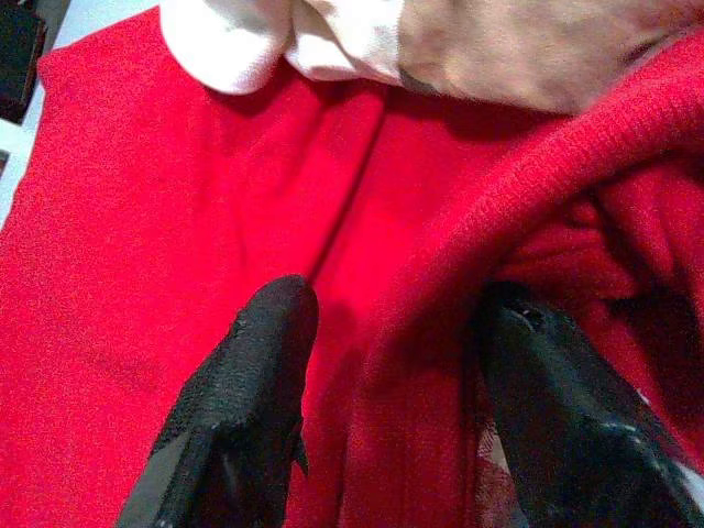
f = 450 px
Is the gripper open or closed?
The gripper is open, with its two fingers apart.
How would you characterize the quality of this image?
The image is grainy and somewhat soft, with strongly saturated reds.
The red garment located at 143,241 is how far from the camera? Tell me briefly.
Estimated at 7.8 inches.
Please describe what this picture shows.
Two dark gripper fingers reach toward bright red fabric with a thick ribbed fold on the right, while white and beige fabric lies along the top edge.
